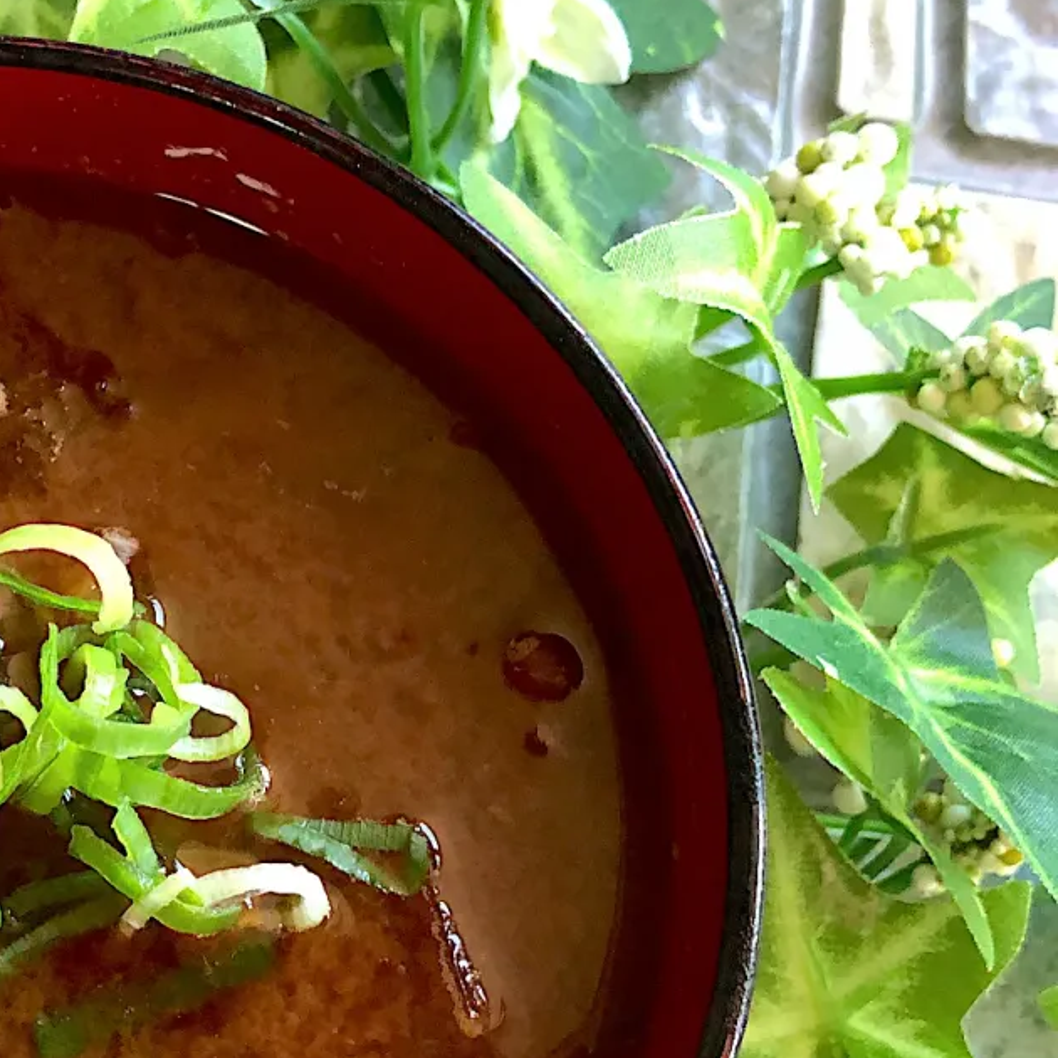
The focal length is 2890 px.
depth at the ivy leaf at pixel (857, 995) (cm)	27
the gray tile at pixel (749, 42) z-depth (cm)	30
approx. length of the small white bud cluster at pixel (865, 210) (cm)	2
